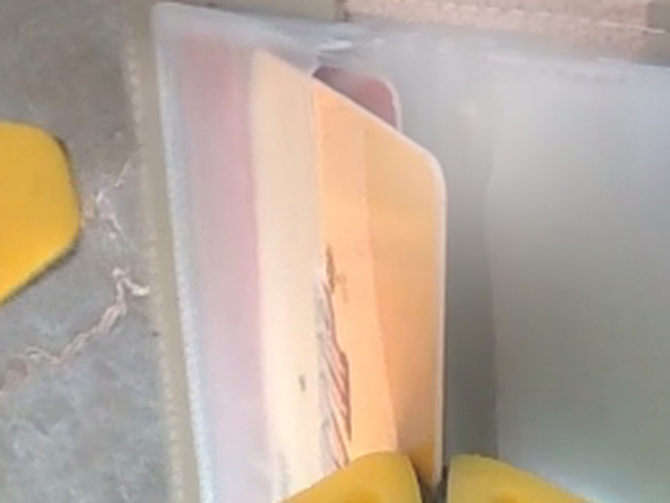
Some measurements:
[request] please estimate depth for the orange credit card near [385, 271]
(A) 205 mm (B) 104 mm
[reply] B
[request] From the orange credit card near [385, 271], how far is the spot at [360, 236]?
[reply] 6 mm
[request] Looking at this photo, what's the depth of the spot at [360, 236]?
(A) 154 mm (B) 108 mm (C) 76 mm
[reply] B
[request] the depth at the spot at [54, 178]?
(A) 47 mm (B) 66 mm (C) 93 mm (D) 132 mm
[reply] D
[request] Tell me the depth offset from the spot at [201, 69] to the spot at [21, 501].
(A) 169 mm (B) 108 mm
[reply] B
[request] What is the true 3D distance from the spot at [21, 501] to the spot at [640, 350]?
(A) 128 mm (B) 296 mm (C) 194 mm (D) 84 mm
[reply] C
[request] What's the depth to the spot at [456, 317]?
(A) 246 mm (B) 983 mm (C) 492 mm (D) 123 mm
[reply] D
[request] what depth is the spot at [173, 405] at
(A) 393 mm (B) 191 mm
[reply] B
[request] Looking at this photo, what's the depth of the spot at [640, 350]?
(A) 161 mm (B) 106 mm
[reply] B
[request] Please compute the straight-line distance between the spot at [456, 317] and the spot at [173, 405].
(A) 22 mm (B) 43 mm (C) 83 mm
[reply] C
